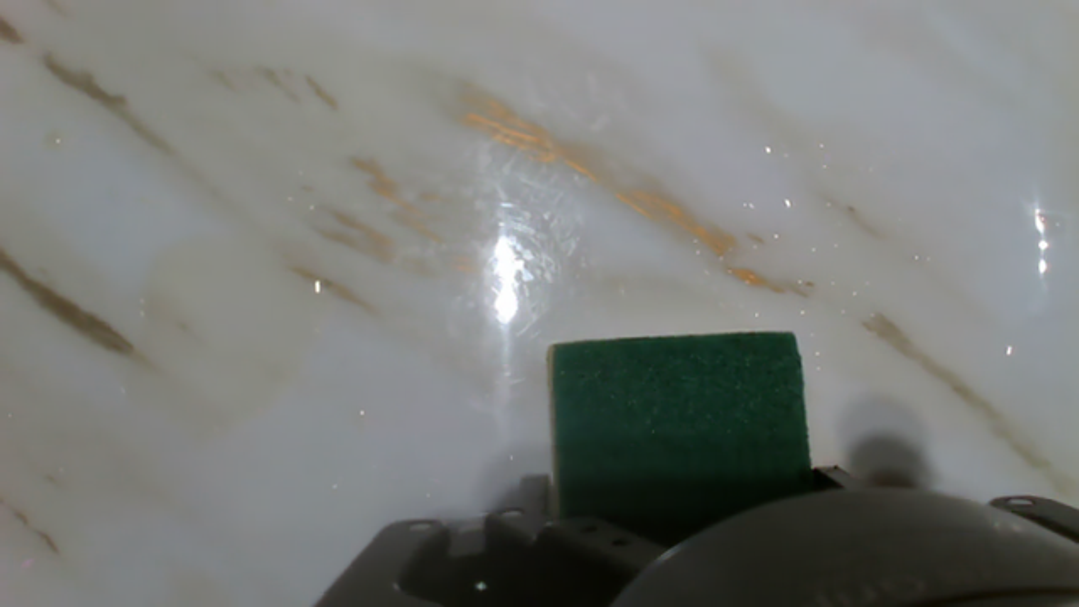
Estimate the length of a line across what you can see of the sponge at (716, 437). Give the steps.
Physical size ≈ 7.1 cm
Edges: (554, 446), (807, 433)
Apparent size = √((807 - 554)² + (446 - 433)²) = 253 px
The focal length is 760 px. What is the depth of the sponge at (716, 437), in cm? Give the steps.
Depth = focal length × physical size / apparent size = 760 × 7.1 / 253 = 21.3 cm
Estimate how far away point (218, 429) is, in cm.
23.7
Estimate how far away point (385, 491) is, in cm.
23.7
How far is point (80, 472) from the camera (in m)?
0.23
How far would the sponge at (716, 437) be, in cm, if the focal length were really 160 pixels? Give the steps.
Depth = focal length × physical size / apparent size = 160 × 7.1 / 253 = 4.5 cm
